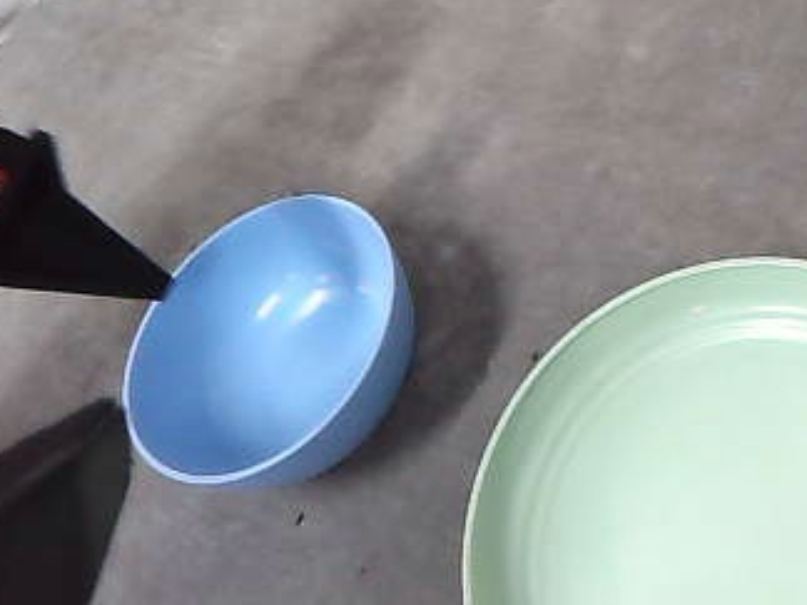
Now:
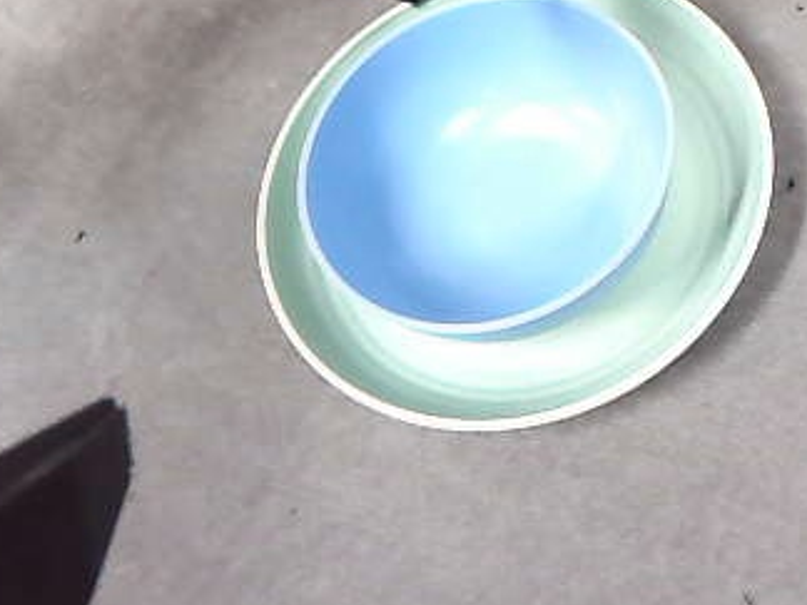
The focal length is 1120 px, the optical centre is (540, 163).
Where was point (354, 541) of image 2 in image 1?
out of view
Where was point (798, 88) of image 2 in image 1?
out of view
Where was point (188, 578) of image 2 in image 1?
out of view
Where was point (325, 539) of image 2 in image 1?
out of view
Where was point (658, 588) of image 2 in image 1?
out of view
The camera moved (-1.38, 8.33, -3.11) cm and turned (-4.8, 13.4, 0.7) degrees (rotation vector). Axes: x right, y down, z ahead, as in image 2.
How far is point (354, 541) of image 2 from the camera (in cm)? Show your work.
Match in image 1: out of view, so can't triangulate
Depth by eye ≈ 39.3 cm
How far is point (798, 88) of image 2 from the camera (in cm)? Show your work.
Match in image 1: out of view, so can't triangulate
Depth by eye ≈ 44.2 cm
